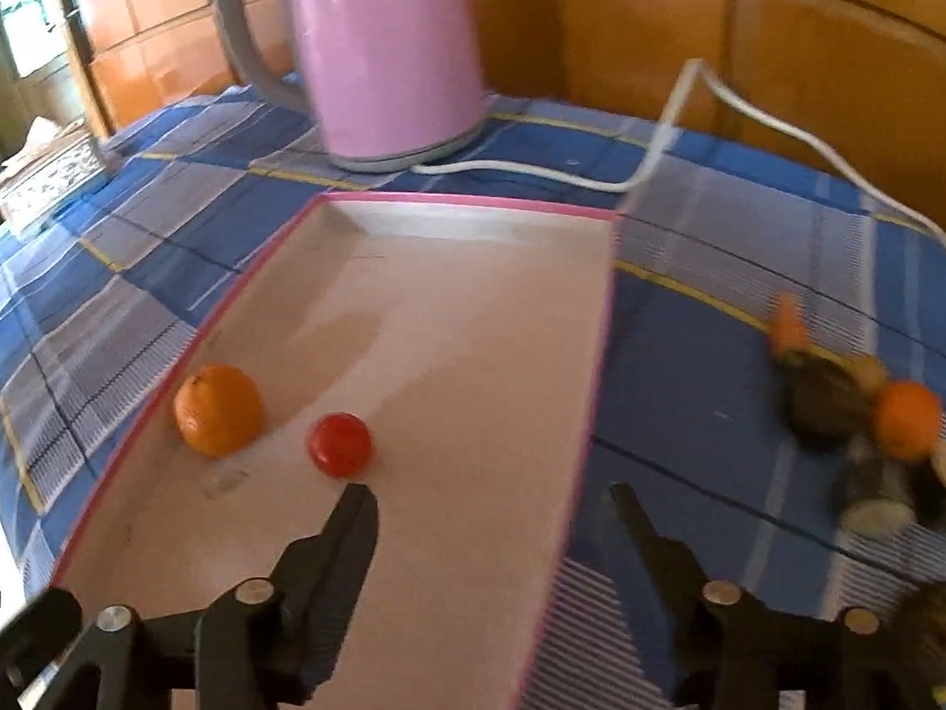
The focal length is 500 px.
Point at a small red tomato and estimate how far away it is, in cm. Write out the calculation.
Pixel: (339, 443)
Endpoints: (310, 430), (371, 460)
Size in pixels = √((371 - 310)² + (460 - 430)²) = 68 px
True size ≈ 2.6 cm
Depth = focal length · true size / size in pixels = 500 · 2.6 / 68 = 19.1 cm
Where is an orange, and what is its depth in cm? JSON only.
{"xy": [217, 407], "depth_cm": 18.2}
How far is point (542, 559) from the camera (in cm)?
16.2
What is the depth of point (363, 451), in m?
0.181
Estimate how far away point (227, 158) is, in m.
0.442
